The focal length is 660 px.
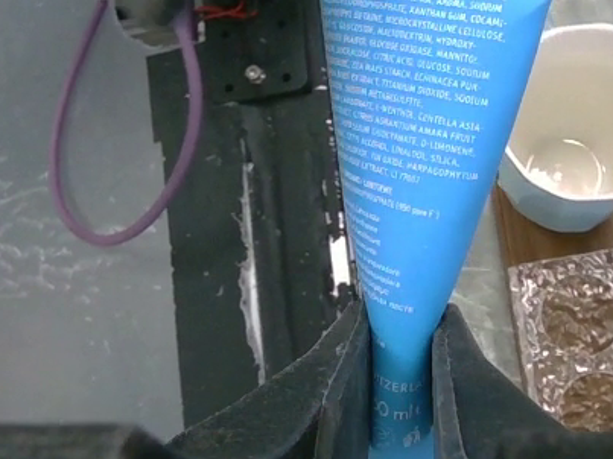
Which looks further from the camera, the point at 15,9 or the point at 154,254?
the point at 15,9

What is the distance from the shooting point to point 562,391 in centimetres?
28.1

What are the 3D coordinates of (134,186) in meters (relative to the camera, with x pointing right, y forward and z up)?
(-0.114, 0.478, 0.029)

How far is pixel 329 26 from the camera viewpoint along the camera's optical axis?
0.122 m

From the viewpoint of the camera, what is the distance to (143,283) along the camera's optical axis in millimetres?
462

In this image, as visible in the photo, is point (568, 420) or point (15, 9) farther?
point (15, 9)

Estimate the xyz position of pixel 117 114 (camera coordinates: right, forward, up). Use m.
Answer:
(-0.129, 0.492, 0.080)

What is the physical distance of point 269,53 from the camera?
0.464 m

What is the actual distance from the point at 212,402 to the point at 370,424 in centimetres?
32.4

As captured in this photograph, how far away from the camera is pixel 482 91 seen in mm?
106

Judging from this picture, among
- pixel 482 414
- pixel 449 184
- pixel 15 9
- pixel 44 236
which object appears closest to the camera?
pixel 482 414

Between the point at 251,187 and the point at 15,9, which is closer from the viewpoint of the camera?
the point at 251,187

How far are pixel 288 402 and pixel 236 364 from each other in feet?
1.149

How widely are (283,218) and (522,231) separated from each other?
0.157m

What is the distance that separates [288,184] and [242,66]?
0.295 ft

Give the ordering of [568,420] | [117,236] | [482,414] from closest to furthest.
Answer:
[482,414], [568,420], [117,236]

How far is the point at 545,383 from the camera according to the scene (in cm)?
28.4

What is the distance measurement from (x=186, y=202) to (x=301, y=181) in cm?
7.9

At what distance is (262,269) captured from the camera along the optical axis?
0.441m

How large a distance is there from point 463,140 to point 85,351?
1.326 feet

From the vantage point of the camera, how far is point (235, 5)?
47.1 cm

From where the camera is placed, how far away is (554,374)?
0.283m

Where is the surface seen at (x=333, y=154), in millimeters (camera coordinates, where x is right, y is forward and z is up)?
(19, 446, 50)
